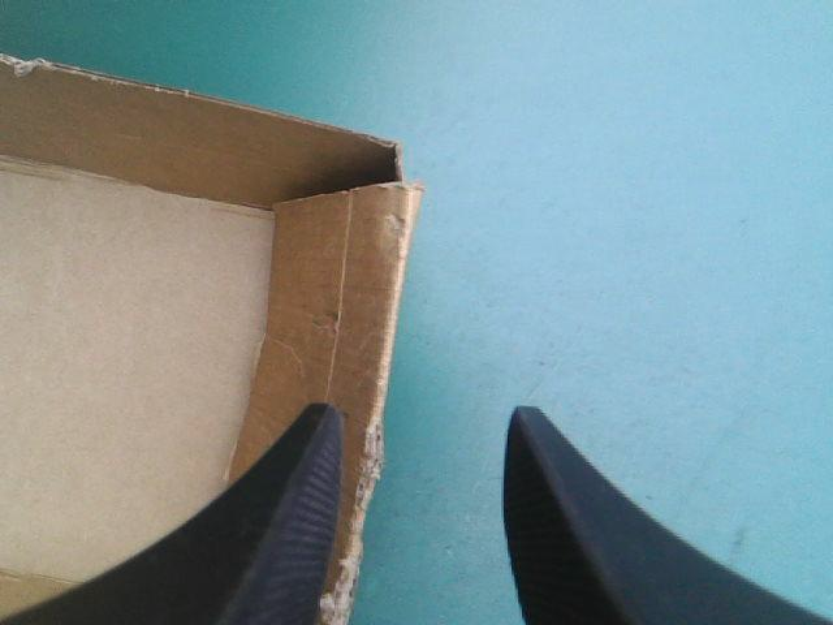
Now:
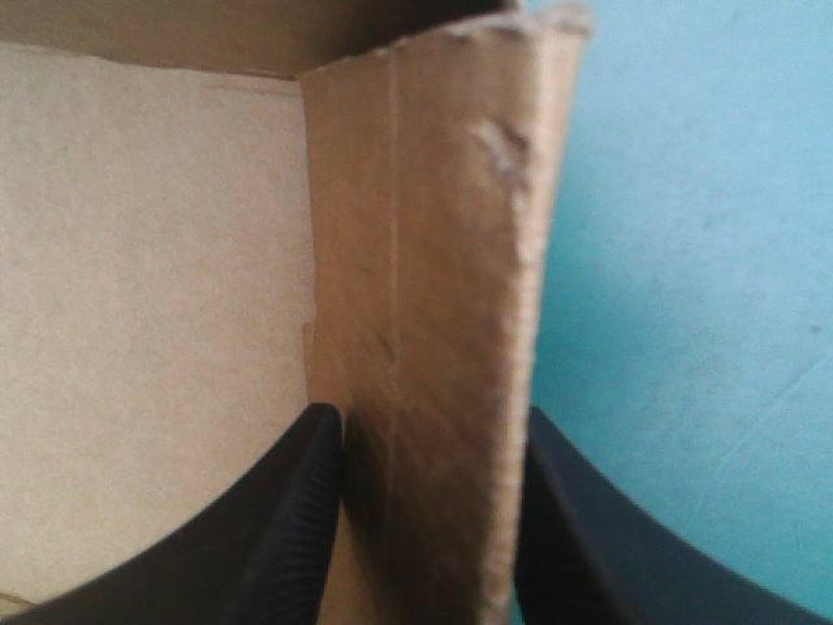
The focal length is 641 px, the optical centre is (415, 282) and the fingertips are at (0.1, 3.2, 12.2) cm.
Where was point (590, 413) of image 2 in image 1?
[424, 413]
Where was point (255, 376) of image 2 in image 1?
[219, 390]
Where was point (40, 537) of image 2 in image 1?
[30, 516]
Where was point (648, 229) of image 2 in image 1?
[458, 306]
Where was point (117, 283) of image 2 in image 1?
[132, 326]
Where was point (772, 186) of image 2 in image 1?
[521, 286]
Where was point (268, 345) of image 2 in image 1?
[231, 369]
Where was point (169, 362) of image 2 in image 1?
[160, 380]
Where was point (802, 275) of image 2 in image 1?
[535, 333]
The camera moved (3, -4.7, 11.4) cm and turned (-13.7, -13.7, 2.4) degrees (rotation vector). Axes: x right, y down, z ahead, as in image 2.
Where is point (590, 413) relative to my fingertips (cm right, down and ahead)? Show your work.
Same point in image 1: (424, 413)
Lens distortion: small
Without the rotation = (424, 413) rotated by (13.7, 13.7, -2.4) degrees = (582, 255)
Shift in y = 255 − 413 = -158 px
Pixels from centre = 255 − 282 = -27 px
Depth = (focal length × move down − pixels from centre × move ahead) / shift = (641 × (-4.7) − (-27) × 11.4) / (-158) = (-3012.7 − (-307.8)) / (-158) = -2704.9 / (-158) = 17.1 cm
Right of the camera = (x − centre x) × depth / focal length = (590 − 415) × 17.1 / 641 = 4.7 cm
Down from the camera = (y − centre y) × depth / focal length = (413 − 282) × 17.1 / 641 = 3.5 cm
Offset = (right, down, depth) − fingertips = (4.7, 3.5, 17.1) − (0.1, 3.2, 12.2) = (4.6, 0.3, 4.9) cm
Would the fingertips close on that exact spot? no
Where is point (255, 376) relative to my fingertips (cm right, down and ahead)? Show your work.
Same point in image 1: (219, 390)
Lens distortion: small
Without the rotation = (219, 390) rotated by (13.7, 13.7, -2.4) degrees = (381, 238)
Shift in y = 238 − 376 = -138 px
Pixels from centre = 238 − 282 = -44 px
Depth = (focal length × move down − pixels from centre × move ahead) / shift = (641 × (-4.7) − (-44) × 11.4) / (-138) = (-3012.7 − (-501.6)) / (-138) = -2511.1 / (-138) = 18.2 cm
Right of the camera = (x − centre x) × depth / focal length = (255 − 415) × 18.2 / 641 = -4.5 cm
Down from the camera = (y − centre y) × depth / focal length = (376 − 282) × 18.2 / 641 = 2.7 cm
Offset = (right, down, depth) − fingertips = (-4.5, 2.7, 18.2) − (0.1, 3.2, 12.2) = (-4.6, -0.5, 6.0) cm
Would the fingertips close on that exact spot? no
